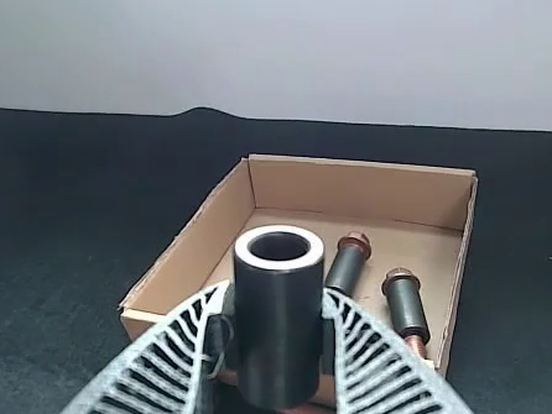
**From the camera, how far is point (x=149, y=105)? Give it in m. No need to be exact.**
0.57

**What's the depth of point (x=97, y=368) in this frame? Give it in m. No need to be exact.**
0.32

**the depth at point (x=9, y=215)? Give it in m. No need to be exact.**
0.47

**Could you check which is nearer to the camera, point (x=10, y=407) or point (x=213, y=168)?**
point (x=10, y=407)

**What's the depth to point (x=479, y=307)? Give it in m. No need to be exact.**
0.31

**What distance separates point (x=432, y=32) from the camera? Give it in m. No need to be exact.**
0.43

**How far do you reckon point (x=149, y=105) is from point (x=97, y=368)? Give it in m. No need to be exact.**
0.32

